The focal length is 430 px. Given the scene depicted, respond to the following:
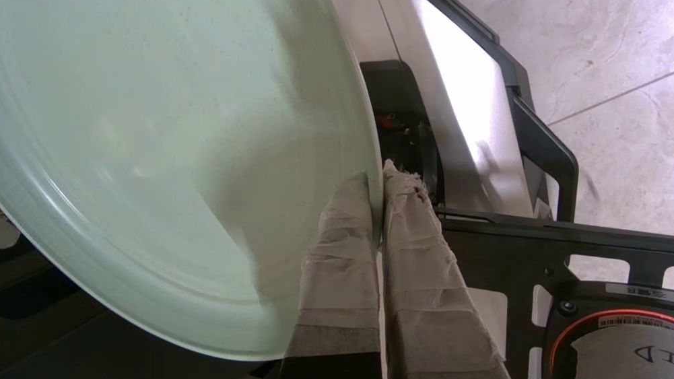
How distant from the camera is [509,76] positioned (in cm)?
47.2

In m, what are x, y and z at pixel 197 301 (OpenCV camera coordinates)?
(-0.070, 0.057, 0.216)

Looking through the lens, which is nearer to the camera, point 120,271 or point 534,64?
point 120,271

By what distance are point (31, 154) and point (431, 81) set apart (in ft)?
1.212

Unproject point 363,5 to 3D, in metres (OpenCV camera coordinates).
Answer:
(0.029, -0.194, 0.463)

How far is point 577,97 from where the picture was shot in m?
0.616

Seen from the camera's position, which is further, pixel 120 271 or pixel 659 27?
pixel 659 27

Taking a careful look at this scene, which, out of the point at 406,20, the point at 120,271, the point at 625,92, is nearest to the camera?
the point at 120,271

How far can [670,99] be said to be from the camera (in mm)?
557

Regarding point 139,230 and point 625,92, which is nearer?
point 139,230

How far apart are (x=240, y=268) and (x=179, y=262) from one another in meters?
0.034

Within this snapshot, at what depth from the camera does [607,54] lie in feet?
1.895

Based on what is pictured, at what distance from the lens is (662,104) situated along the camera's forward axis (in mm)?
563

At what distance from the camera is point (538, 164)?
475mm

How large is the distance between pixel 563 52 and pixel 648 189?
0.229 meters

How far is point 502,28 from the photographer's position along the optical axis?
64.1cm

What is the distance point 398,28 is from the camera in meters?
0.457

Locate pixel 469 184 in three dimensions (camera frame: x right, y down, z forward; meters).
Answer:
(0.150, -0.005, 0.488)

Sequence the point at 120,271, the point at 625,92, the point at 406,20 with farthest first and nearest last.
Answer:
1. the point at 625,92
2. the point at 406,20
3. the point at 120,271

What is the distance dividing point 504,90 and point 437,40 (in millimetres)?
93

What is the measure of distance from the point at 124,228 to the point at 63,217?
29 millimetres

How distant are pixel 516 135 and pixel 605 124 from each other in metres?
0.225

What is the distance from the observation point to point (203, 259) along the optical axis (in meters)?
0.217
